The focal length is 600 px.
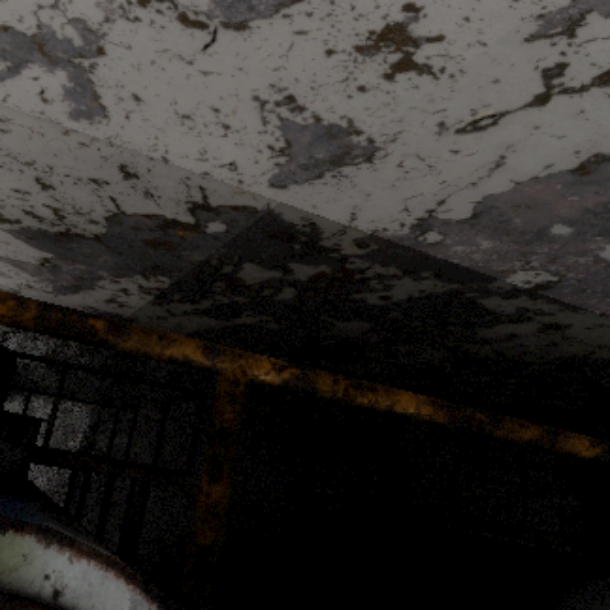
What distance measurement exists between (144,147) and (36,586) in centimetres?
426

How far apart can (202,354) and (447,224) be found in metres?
4.60

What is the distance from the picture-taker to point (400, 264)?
25.7 ft

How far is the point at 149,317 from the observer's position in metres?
12.5

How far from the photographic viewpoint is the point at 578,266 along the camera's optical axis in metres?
7.20

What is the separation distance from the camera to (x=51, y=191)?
22.8 feet

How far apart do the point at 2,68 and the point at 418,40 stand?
10.9ft

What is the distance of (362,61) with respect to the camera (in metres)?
4.21

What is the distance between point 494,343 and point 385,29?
786 centimetres

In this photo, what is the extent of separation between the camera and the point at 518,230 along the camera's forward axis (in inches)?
256

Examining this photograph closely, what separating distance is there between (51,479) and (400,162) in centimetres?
1110

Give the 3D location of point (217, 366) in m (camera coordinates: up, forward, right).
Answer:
(-0.26, 2.56, -0.39)

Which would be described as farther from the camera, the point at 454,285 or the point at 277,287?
the point at 277,287

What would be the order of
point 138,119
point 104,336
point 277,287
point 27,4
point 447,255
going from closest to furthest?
point 104,336 < point 27,4 < point 138,119 < point 447,255 < point 277,287

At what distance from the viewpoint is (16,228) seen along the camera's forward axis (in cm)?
835

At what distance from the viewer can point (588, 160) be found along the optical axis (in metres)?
5.11

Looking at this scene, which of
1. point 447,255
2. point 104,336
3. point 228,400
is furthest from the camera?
point 447,255

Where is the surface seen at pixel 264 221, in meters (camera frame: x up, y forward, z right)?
(1.00, 7.04, -0.51)

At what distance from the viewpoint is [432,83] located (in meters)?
4.37

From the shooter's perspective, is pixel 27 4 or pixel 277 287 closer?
pixel 27 4

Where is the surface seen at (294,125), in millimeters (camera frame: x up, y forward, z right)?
(1535, 5060, -111)

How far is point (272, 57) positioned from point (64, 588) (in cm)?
355
